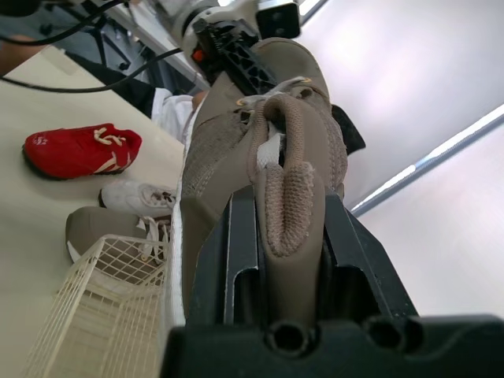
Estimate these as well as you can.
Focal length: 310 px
Suppose the image is mirrored across its vertical midline. Is the basket at pixel (98, 332) then left or right of centre?
(1) right (2) left
1
Facing the same way as the lens, would the small white shoe at pixel (127, 196) be off to your left or right?
(1) left (2) right
1
Would tapping the basket at pixel (98, 332) from the left move it closer to the middle of the image?
(1) yes (2) no
1
